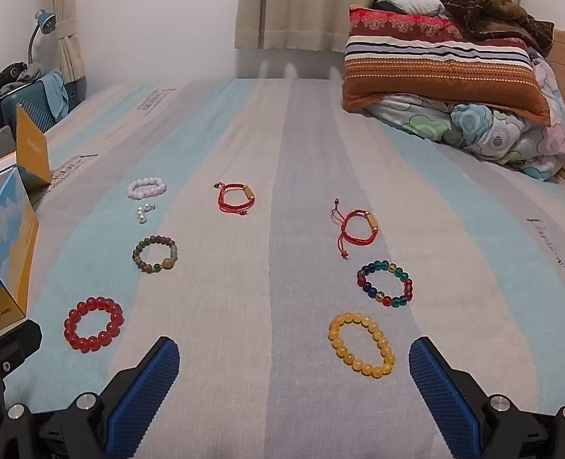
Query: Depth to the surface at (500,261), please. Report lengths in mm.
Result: 340mm
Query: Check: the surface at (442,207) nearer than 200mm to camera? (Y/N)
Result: N
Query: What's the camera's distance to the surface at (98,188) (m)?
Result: 0.479m
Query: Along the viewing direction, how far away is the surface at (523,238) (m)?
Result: 0.383m
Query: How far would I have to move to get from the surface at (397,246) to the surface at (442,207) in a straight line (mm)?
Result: 162mm
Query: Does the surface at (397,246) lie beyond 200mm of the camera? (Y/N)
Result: Y
